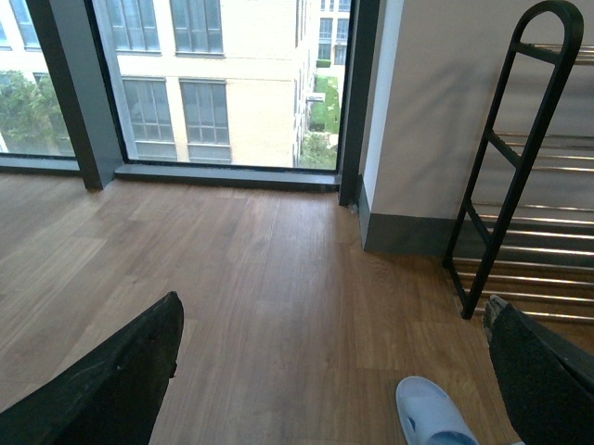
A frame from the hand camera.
Query: Distance between point (123, 232) and point (576, 429) please
a: 23.3 inches b: 44.2 inches
Result: b
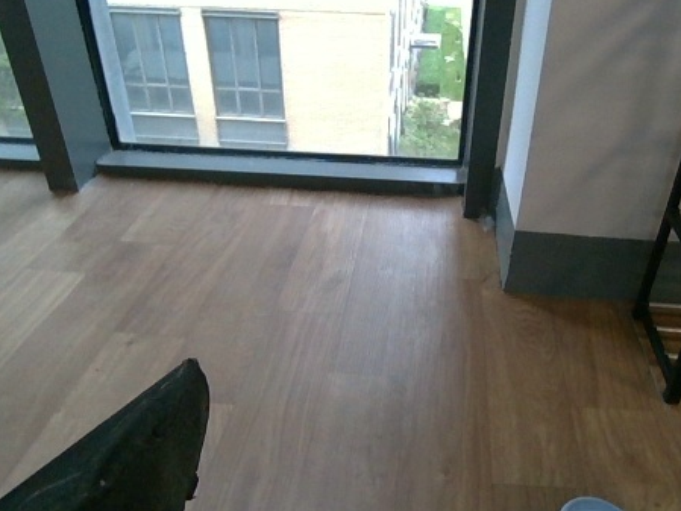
Query: Distance between point (451, 225) and point (193, 287) please
a: 33.7 inches b: 11.2 inches c: 19.4 inches
Result: c
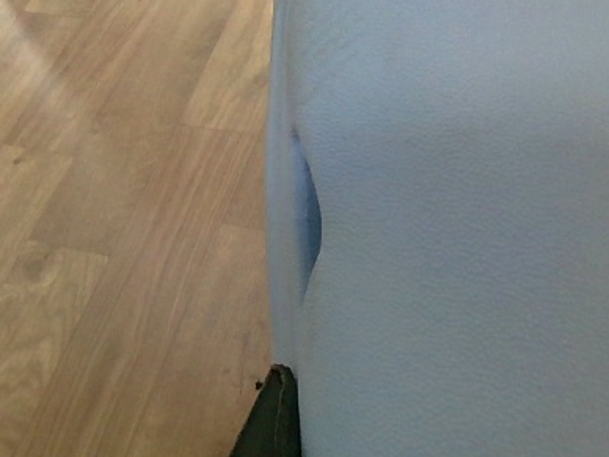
Query: Distance between point (484, 245) and point (547, 391) please
Result: 0.6 inches.
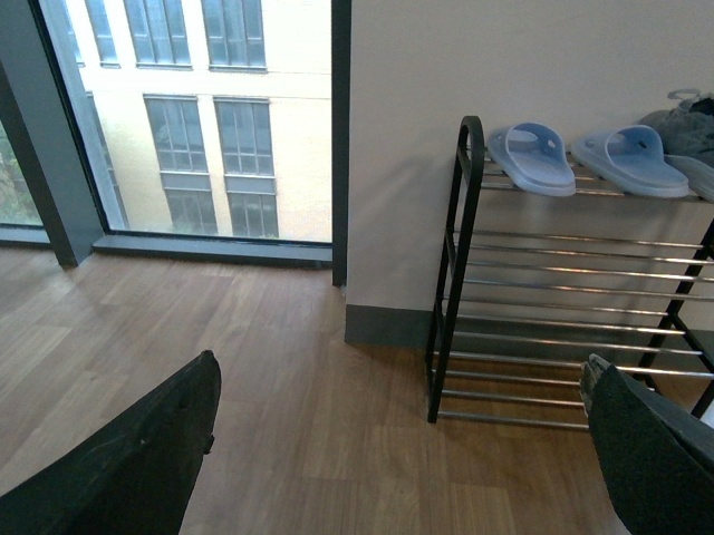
Query: Distance between point (229, 293) and point (683, 225) please
a: 21.8 inches b: 11.5 inches c: 41.2 inches
Result: c
